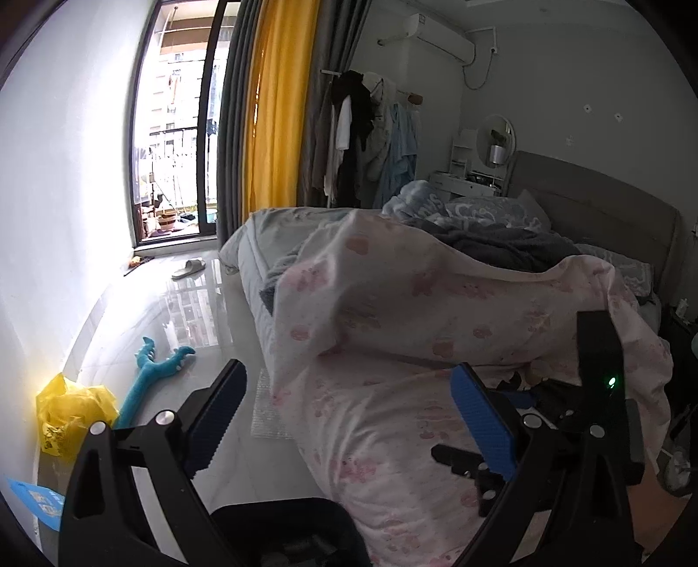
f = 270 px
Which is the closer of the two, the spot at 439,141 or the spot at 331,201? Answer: spot at 331,201
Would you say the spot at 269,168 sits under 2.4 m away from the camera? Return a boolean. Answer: true
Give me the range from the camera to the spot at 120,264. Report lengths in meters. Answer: 1.34
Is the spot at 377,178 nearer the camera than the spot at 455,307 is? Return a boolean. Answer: false
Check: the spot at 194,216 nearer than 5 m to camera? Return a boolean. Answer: true
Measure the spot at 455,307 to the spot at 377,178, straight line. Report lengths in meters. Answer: 1.92
